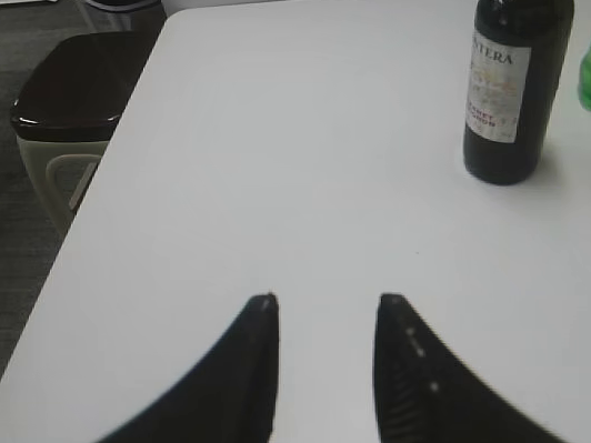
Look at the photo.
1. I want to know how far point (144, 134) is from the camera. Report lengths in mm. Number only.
557
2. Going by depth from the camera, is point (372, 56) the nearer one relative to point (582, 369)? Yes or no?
No.
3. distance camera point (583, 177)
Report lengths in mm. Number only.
446
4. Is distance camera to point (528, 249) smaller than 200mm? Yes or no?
No.
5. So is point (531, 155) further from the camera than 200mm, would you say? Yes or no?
Yes.
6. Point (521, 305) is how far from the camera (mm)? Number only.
383
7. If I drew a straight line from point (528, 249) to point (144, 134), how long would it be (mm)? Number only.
376
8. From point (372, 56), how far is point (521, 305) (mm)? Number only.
326
